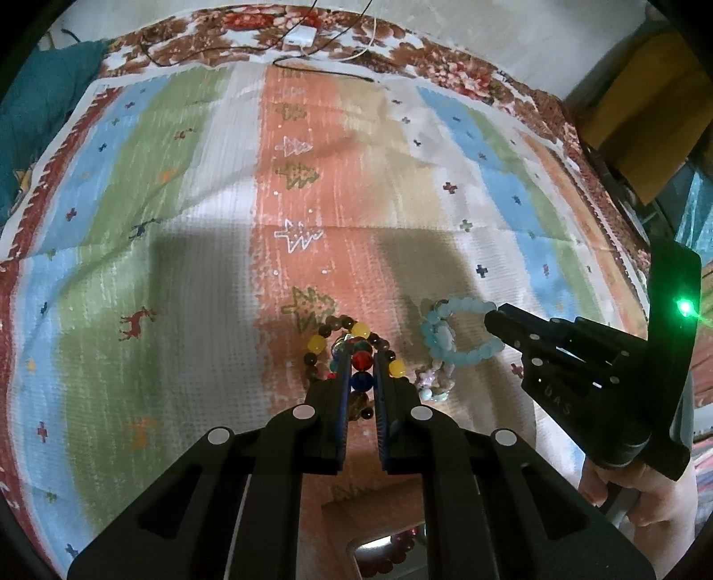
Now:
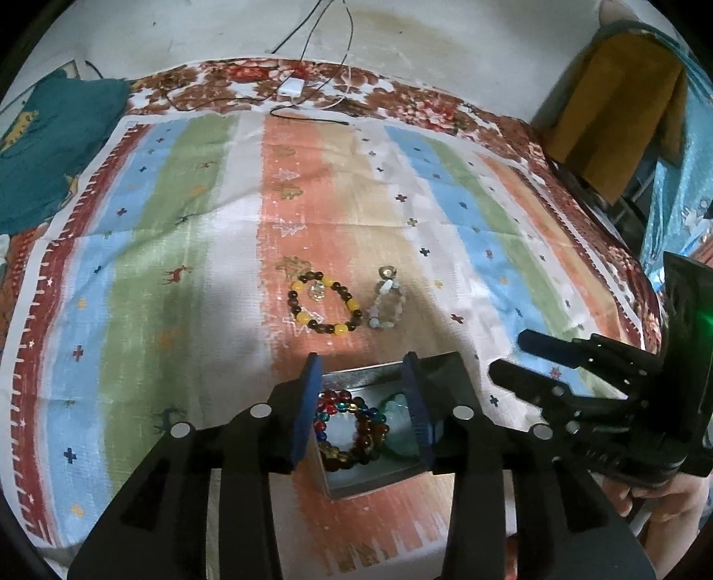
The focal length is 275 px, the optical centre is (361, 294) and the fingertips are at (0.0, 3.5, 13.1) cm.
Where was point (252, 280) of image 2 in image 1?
[245, 334]
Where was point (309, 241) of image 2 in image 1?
[330, 260]
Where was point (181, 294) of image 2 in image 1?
[145, 359]
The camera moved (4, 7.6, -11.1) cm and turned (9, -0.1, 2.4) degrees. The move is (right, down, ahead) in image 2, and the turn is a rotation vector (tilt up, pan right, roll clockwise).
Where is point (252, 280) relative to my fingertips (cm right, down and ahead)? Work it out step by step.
Match in image 1: (245, 334)
Lens distortion: small
With the camera's turn undone = (245, 334) rotated by (-9, 0.1, -2.4) degrees = (244, 385)
Parallax in y = 385 - 280 = 105 px
Pixels from centre = 385 - 294 = 91 px
Depth = (focal length · move down - pixels from centre · move ahead) / parallax = (275 · 7.6 - 91 · (-11.1)) / 105 = (2090 - (-1010.1)) / 105 = 3100.1 / 105 = 29.5 cm
Right of the camera ≈ -12.5 cm
Down from the camera ≈ -1.6 cm
From the fingertips = (right, down, depth) - fingertips = (-12.5, -1.6, 29.5) - (0.0, 3.5, 13.1) = (-12.5, -5.1, 16.4) cm
Between the fingers? no
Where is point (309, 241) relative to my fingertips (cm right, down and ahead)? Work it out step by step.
Match in image 1: (330, 260)
Lens distortion: small
With the camera's turn undone = (330, 260) rotated by (-9, 0.1, -2.4) degrees = (330, 305)
Parallax in y = 305 - 241 = 64 px
Pixels from centre = 305 - 294 = 11 px
Depth = (focal length · move down - pixels from centre · move ahead) / parallax = (275 · 7.6 - 11 · (-11.1)) / 64 = (2090 - (-122.1)) / 64 = 2212.1 / 64 = 34.6 cm
Right of the camera ≈ -6.7 cm
Down from the camera ≈ -6.8 cm
From the fingertips = (right, down, depth) - fingertips = (-6.7, -6.8, 34.6) - (0.0, 3.5, 13.1) = (-6.7, -10.3, 21.5) cm
Between the fingers? no
